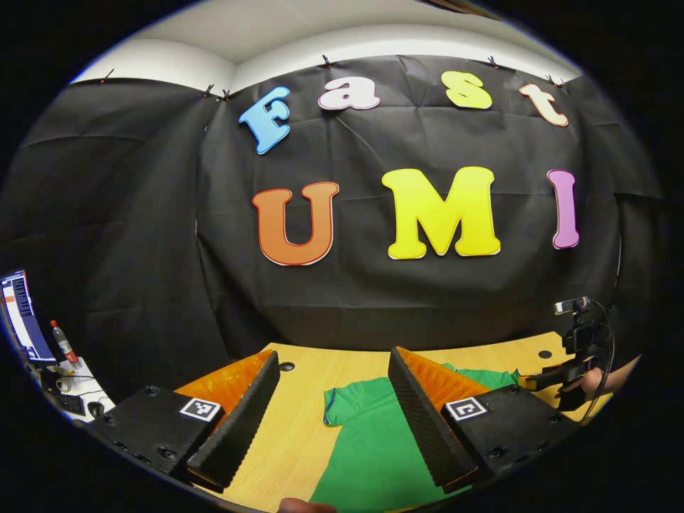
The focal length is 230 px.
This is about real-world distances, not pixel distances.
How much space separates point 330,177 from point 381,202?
0.656 feet

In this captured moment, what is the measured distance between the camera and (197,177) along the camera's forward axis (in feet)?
2.457

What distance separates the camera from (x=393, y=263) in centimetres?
66.8

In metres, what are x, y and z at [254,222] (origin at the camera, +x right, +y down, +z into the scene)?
(-0.321, -0.143, 0.788)

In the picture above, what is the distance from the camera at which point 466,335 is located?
631 millimetres

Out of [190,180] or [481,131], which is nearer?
[481,131]

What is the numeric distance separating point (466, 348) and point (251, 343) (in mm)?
794

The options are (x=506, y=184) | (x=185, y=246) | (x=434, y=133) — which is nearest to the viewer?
(x=506, y=184)

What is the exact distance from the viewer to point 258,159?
30.45 inches

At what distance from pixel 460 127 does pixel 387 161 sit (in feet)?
1.062

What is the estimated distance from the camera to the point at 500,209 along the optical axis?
0.566m

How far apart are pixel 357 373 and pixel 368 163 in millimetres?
730

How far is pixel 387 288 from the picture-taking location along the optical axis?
67.5 centimetres

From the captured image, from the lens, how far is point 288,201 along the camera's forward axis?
0.753 m

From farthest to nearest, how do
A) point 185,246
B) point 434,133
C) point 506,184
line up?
point 185,246 → point 434,133 → point 506,184

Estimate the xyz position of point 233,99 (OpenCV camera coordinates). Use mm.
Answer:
(-541, -904, 783)

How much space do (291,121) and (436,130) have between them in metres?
0.542

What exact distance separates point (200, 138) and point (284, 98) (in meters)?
0.420

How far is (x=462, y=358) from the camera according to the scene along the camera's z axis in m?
0.563

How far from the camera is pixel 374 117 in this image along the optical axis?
660 millimetres

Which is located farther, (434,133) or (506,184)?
(434,133)

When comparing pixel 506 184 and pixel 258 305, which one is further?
pixel 258 305

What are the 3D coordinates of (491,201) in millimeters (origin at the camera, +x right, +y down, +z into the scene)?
(464, -196, 577)
